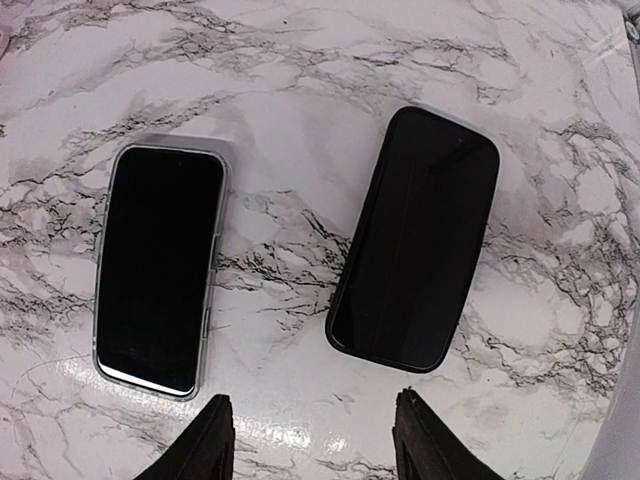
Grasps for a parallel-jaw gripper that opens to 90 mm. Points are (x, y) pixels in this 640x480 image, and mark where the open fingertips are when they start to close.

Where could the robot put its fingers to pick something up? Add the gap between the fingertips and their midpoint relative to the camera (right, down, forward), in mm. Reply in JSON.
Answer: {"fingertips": [[94, 262], [224, 290]], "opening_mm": 90, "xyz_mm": [-95, 23, 192]}

